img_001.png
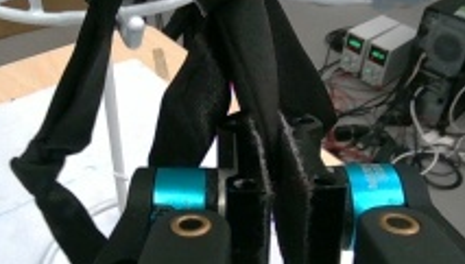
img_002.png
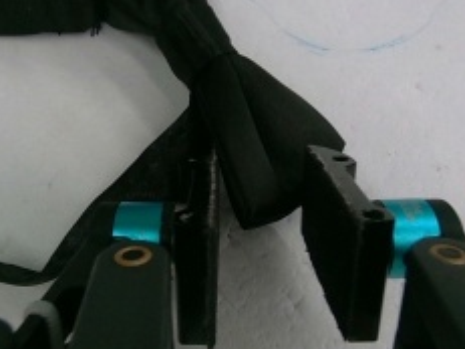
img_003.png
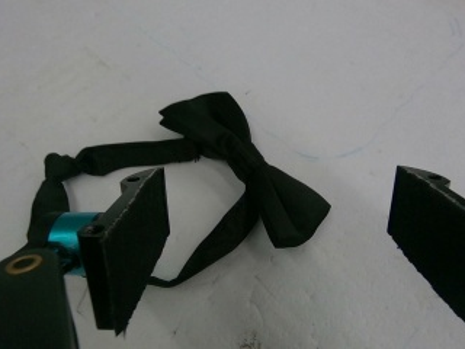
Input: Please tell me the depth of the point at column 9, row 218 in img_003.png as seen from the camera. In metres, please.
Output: 0.167 m
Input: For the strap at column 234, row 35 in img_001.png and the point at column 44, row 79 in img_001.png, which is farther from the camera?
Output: the point at column 44, row 79 in img_001.png
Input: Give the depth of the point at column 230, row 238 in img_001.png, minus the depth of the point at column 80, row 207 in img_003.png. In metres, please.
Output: -0.100 m
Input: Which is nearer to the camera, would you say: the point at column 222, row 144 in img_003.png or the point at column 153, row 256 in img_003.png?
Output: the point at column 153, row 256 in img_003.png
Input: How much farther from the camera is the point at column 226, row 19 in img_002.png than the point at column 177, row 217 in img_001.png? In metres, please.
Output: 0.058 m
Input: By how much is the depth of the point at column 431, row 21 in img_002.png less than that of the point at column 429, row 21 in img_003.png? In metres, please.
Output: 0.088 m
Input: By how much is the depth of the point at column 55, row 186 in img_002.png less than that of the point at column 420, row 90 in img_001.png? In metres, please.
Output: 1.341 m
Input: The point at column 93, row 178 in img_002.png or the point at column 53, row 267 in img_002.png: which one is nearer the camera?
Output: the point at column 53, row 267 in img_002.png
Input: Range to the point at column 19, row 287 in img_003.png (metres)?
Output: 0.055 m
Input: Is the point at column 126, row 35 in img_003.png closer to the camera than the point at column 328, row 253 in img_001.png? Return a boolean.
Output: false
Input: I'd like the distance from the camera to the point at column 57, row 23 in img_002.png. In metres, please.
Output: 0.116 m
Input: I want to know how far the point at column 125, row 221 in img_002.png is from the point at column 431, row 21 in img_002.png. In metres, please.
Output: 0.121 m
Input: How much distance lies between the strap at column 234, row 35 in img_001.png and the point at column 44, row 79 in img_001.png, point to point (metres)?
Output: 0.449 m
